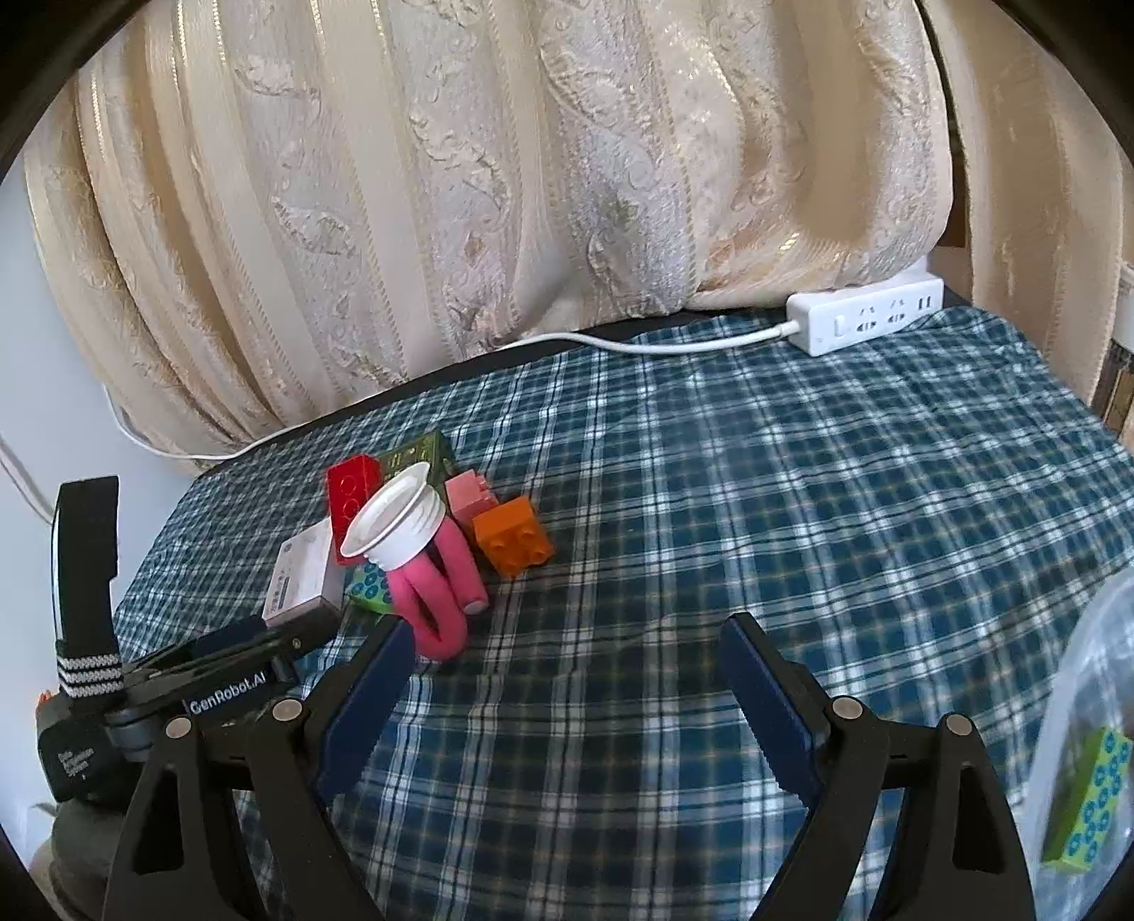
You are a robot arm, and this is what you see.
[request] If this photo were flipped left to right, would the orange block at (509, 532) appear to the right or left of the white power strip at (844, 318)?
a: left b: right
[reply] b: right
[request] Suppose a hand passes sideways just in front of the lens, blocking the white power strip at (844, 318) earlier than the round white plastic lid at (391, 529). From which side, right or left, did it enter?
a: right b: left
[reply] a: right
